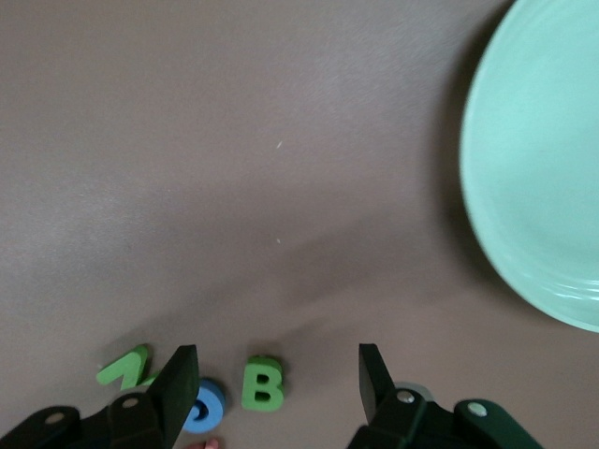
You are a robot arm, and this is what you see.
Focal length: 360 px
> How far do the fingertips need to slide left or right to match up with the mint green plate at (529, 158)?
Right by 131 mm
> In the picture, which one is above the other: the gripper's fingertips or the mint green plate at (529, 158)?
The mint green plate at (529, 158)
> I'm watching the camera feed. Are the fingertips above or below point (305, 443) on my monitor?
Above
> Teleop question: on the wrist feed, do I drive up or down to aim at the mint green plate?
Up
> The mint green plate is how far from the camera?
Around 189 mm
